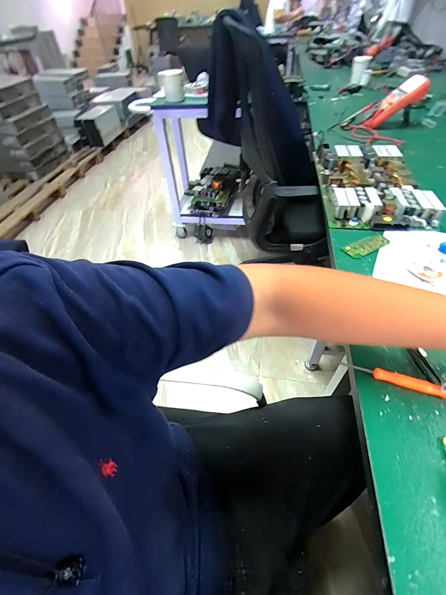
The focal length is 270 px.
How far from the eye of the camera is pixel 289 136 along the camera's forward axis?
1106 mm

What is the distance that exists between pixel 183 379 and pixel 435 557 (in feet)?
1.256

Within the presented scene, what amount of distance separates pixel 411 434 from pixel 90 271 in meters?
0.343

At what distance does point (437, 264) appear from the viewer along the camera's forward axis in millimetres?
444

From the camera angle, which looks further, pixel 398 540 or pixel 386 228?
pixel 386 228

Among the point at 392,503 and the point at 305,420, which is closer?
the point at 392,503

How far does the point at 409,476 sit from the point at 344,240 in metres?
0.375

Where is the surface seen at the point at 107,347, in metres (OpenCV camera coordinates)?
(-0.086, 0.037, 0.202)

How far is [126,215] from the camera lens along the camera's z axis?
2229 millimetres

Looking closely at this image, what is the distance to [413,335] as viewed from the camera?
0.266 m

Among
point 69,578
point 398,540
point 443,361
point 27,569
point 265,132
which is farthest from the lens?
point 265,132

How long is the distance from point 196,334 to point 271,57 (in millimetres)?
959

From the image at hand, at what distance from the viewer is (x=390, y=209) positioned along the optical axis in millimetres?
523

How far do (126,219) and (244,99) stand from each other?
1474 millimetres

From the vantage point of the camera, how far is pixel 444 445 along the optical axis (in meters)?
0.267

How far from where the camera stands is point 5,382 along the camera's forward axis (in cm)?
15.2

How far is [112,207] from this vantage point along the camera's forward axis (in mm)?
2282

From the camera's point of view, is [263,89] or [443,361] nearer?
[443,361]

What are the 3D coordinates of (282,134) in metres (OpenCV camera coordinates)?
(0.240, -0.660, 1.096)

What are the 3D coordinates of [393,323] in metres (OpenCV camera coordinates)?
(0.166, 0.025, 0.263)

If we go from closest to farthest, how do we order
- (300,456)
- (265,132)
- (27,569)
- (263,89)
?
1. (27,569)
2. (300,456)
3. (263,89)
4. (265,132)

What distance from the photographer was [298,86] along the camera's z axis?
1177 millimetres

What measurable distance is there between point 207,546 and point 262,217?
917 mm
